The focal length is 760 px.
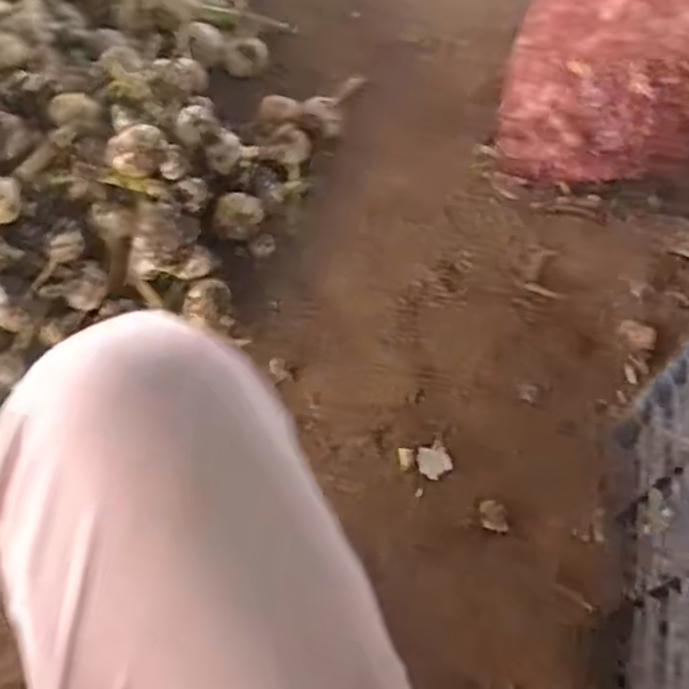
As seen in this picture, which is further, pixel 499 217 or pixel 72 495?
pixel 499 217

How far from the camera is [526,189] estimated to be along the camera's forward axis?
92.4 cm

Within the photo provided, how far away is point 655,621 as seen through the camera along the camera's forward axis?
580mm

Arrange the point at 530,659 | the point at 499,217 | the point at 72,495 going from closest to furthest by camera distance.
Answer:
the point at 72,495 → the point at 530,659 → the point at 499,217

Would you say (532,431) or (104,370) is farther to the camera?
(532,431)

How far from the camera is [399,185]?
2.908 ft

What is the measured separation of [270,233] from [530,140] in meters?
0.324

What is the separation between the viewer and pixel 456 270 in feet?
2.778

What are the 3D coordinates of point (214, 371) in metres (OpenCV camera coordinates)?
(-0.059, 0.012, 0.341)

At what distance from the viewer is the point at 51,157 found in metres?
0.738

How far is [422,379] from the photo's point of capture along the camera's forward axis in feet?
2.618

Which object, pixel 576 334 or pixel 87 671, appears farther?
pixel 576 334

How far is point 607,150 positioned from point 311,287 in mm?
360

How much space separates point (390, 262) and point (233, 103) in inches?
17.39

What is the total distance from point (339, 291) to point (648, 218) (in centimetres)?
35.3

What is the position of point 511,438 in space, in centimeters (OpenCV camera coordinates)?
(15.9, 8.9, 77.6)

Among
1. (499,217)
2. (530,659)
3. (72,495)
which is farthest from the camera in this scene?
(499,217)

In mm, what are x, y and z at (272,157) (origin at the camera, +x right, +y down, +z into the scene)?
(-82, -210, 835)

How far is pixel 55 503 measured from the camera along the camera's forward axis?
0.312m

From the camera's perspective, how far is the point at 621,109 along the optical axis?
85.7 cm

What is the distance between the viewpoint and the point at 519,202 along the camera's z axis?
0.917 meters

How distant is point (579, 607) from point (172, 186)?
1.789ft

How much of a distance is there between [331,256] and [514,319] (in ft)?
0.668
